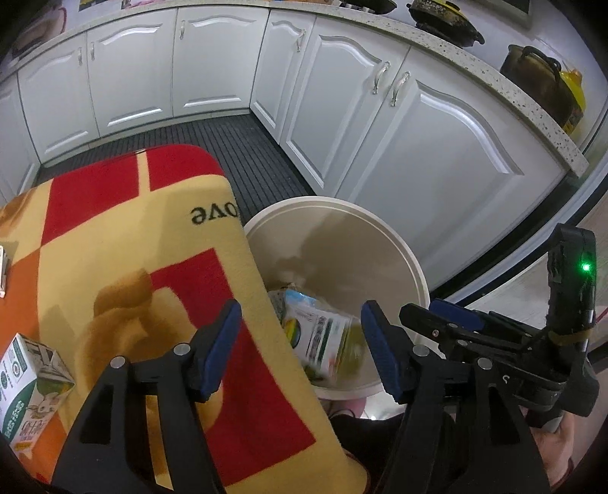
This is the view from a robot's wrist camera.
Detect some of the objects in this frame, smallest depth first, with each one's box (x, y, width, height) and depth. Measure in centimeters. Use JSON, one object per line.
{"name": "beige plastic trash bin", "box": [245, 196, 184, 204], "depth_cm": 39.5}
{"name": "white cabinet", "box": [337, 49, 228, 240], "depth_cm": 41.9}
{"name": "white cabinet", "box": [280, 17, 128, 179], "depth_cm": 54.8}

